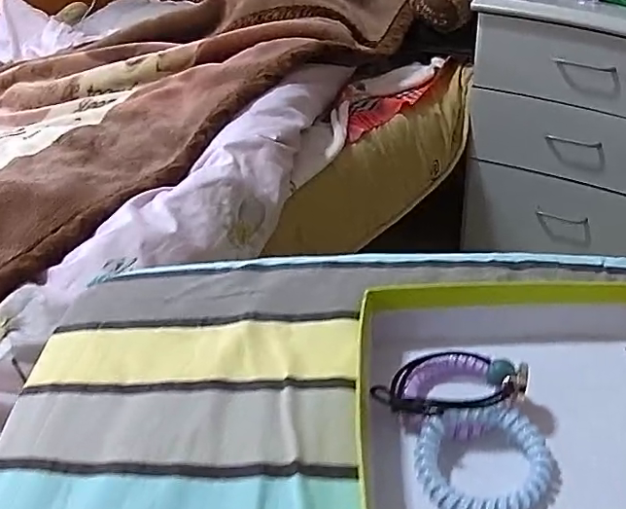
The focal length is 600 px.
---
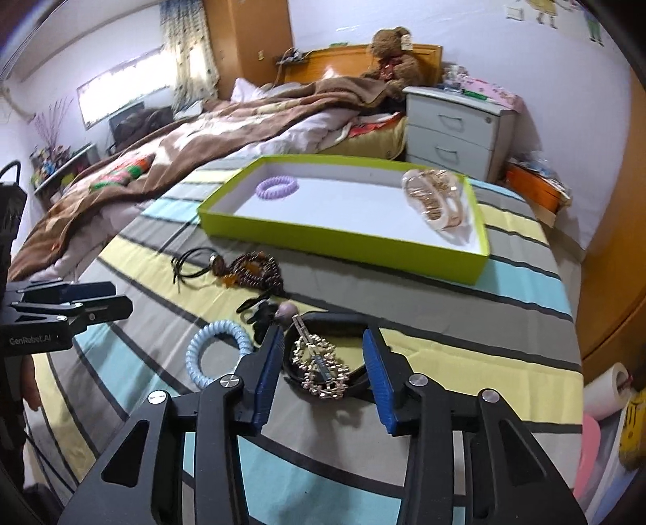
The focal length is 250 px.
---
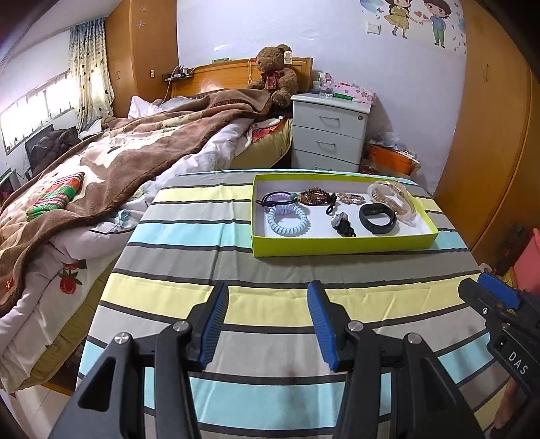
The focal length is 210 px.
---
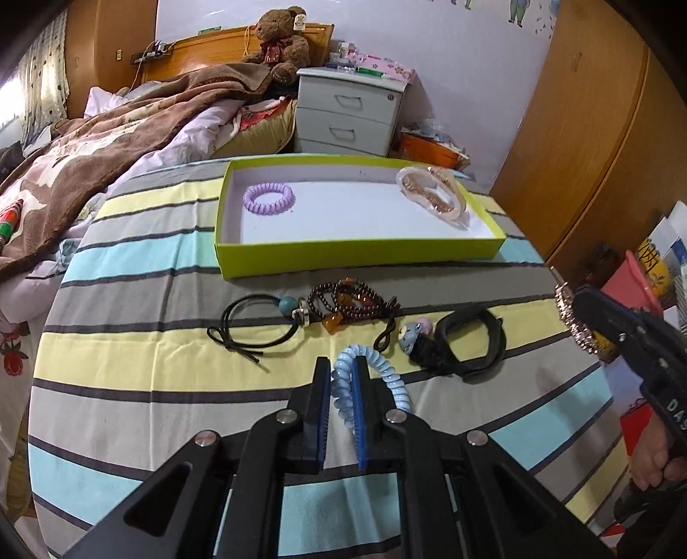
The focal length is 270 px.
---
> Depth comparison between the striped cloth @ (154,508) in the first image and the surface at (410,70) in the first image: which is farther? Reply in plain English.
My answer is the surface at (410,70) in the first image.
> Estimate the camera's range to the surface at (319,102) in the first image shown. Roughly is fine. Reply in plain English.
The depth is 858 mm.
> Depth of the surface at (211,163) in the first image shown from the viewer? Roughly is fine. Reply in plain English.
About 657 mm.
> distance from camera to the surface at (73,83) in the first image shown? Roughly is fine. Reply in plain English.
Estimated at 1115 mm.
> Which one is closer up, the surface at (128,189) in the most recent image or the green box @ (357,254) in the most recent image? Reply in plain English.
It looks like the green box @ (357,254) in the most recent image is nearer.
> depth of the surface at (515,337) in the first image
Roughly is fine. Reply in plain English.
287 mm.
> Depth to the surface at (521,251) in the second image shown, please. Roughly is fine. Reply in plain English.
It's 197 mm away.
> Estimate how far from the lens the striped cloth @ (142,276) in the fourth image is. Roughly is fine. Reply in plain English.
Looks like 175 mm.
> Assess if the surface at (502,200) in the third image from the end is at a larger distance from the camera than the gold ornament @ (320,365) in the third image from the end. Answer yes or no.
yes
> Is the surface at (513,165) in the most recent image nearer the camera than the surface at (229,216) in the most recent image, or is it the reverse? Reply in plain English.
The surface at (229,216) in the most recent image is in front.
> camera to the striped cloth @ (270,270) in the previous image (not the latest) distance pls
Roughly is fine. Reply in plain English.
I'd say 235 mm.
